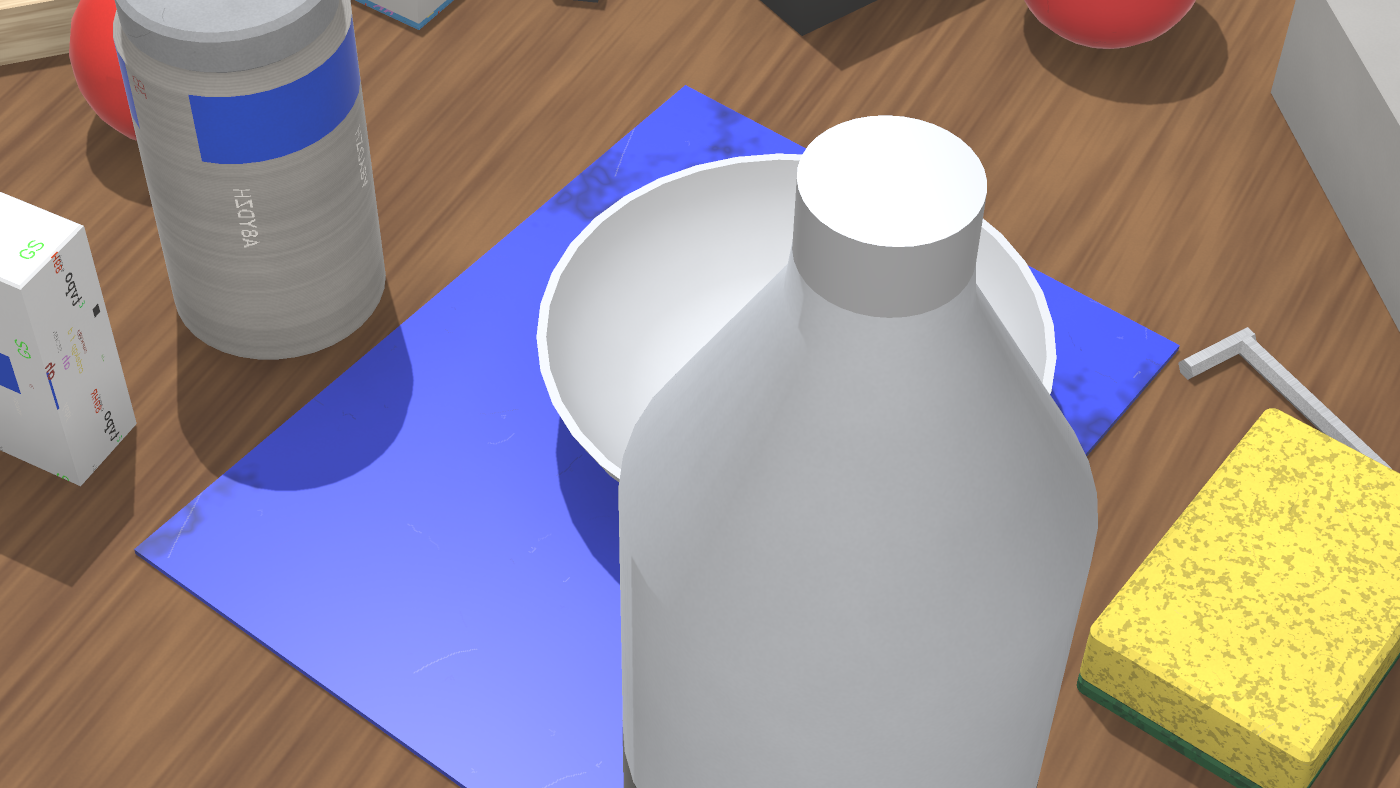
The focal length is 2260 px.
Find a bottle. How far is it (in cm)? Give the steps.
Pixel: (854, 507)
Edges: (625, 451), (1083, 451)
Size in pixels = 1083 − 625 = 458 px
Physical size ≈ 8.3 cm
Distance = focal length × physical size / size in pixels = 2260 × 8.3 / 458 = 41.0 cm
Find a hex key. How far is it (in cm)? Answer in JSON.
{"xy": [1279, 382], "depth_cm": 73.9}
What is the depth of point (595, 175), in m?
0.802
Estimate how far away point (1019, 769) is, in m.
0.433
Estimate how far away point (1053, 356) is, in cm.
69.7
